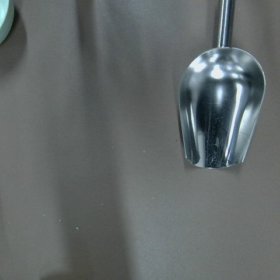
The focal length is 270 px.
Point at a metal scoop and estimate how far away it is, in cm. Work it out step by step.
Position in the image: (219, 111)
Endpoints: (181, 81), (264, 87)
Size in the image = √((264 - 181)² + (87 - 81)²) = 83 px
Physical size ≈ 9.3 cm
Distance from the camera = focal length × physical size / size in the image = 270 × 9.3 / 83 = 30.3 cm
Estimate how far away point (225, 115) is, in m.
0.32
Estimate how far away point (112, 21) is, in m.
0.37
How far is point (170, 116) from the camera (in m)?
0.36
